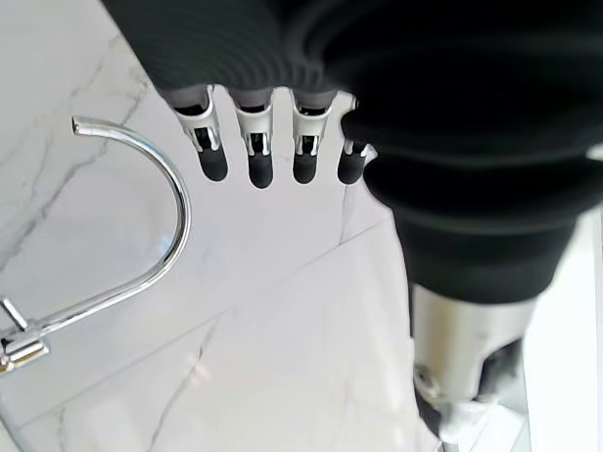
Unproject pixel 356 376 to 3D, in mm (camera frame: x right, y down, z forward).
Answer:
(141, 389, 756)

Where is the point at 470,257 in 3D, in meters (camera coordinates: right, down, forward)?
(0.031, 0.006, 0.055)

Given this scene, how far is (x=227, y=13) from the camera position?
0.064 meters

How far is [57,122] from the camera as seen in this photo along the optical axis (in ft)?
1.388

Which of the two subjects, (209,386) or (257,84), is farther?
(209,386)

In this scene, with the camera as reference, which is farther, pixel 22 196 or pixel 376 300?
pixel 376 300

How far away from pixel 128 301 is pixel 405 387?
0.789 m

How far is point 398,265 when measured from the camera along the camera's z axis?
843 mm

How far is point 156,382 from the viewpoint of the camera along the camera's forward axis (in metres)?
0.509

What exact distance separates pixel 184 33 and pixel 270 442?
0.761 m

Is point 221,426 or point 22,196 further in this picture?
point 221,426

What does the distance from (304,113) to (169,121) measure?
1.444 feet

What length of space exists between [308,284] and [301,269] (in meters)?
0.039

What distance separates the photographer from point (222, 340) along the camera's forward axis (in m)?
0.561

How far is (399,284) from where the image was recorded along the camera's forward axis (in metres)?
0.845

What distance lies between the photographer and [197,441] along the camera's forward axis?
547 mm

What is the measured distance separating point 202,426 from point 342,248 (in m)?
0.465

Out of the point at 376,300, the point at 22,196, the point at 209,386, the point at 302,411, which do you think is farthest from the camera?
the point at 376,300

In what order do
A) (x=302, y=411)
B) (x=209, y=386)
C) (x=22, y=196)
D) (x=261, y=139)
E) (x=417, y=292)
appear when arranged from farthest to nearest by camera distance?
1. (x=302, y=411)
2. (x=209, y=386)
3. (x=22, y=196)
4. (x=261, y=139)
5. (x=417, y=292)

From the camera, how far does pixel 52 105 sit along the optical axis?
420mm

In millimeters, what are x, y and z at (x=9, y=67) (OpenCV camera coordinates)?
(-381, -207, 395)

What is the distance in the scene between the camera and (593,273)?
146.4 cm

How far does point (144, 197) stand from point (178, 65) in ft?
1.490
